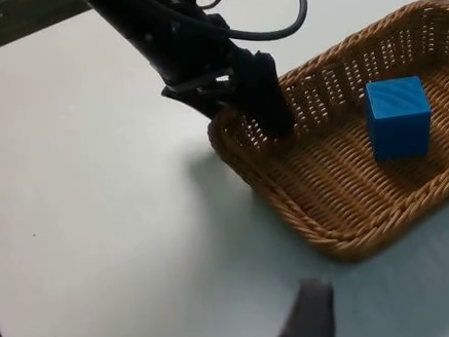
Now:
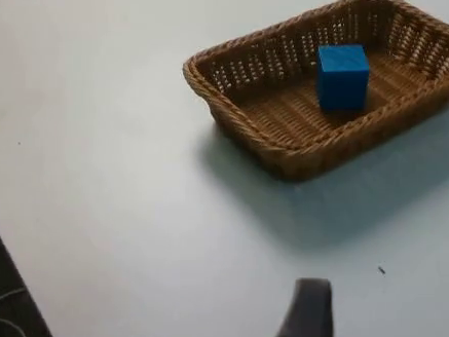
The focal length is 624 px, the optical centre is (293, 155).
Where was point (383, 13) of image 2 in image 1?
[441, 25]
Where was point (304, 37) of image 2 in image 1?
[348, 68]
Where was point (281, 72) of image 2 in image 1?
[324, 113]
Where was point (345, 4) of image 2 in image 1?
[394, 20]
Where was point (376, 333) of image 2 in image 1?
out of view
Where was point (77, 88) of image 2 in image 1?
[94, 154]
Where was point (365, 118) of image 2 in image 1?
[432, 184]
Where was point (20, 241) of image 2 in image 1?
out of view
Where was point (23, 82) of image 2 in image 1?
[35, 152]
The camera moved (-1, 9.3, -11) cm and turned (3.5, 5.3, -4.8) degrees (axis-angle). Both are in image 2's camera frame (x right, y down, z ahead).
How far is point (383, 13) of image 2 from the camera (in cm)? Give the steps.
Same point in image 1: (441, 25)
Lens distortion: small
Without the rotation = (441, 25) rotated by (-3.5, -5.3, 4.8) degrees = (388, 76)
Disparity in y = 76 - 13 = 63 px
Pixels from centre = 76 - 155 = -79 px
Depth = (focal length · move down - pixels from centre · move ahead) / disparity = (624 · 9.3 - (-79) · (-11)) / 63 = (5803.2 - 869) / 63 = 4934.2 / 63 = 78.3 cm
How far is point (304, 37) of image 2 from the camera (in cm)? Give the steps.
Same point in image 1: (348, 68)
Lens distortion: small
Without the rotation = (348, 68) rotated by (-3.5, -5.3, 4.8) degrees = (295, 109)
Disparity in y = 109 - 37 = 72 px
Pixels from centre = 109 - 155 = -46 px
Depth = (focal length · move down - pixels from centre · move ahead) / disparity = (624 · 9.3 - (-46) · (-11)) / 72 = (5803.2 - 506) / 72 = 5297.2 / 72 = 73.6 cm
